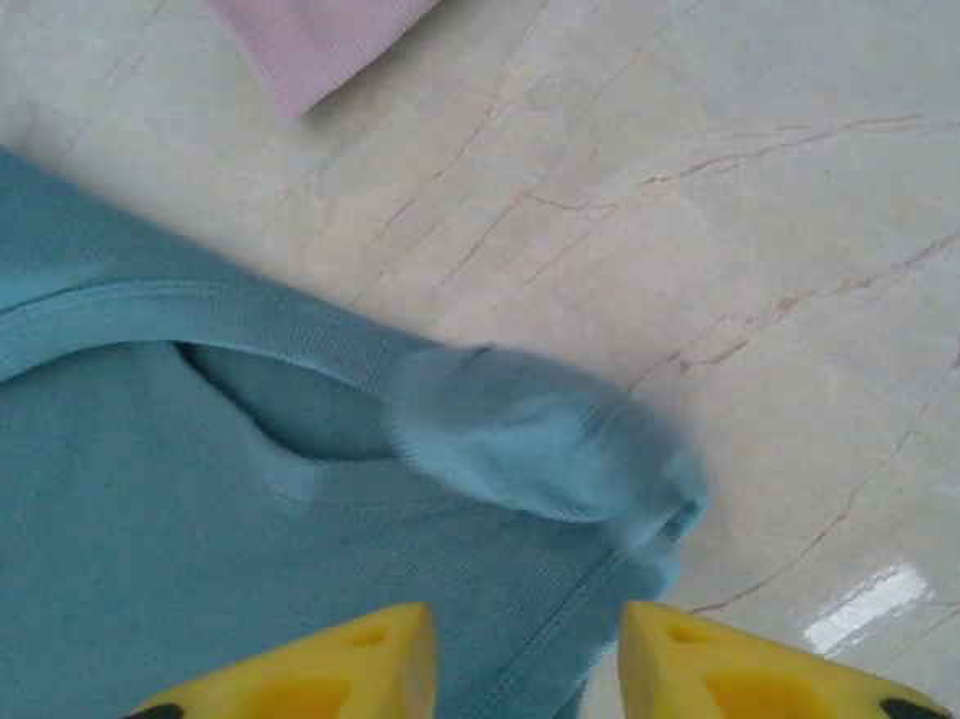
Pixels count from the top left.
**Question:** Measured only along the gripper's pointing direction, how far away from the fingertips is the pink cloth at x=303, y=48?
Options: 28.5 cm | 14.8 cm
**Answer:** 14.8 cm

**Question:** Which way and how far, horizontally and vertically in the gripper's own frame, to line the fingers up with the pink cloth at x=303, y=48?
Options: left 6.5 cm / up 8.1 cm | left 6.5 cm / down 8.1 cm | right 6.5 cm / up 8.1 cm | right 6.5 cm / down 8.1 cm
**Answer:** left 6.5 cm / up 8.1 cm

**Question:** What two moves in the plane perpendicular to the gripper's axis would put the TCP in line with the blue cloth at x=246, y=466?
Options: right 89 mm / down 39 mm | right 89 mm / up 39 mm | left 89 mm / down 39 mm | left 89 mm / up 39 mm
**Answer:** left 89 mm / down 39 mm

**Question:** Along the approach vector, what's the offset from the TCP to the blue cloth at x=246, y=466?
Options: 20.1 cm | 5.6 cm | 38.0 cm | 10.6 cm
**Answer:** 10.6 cm

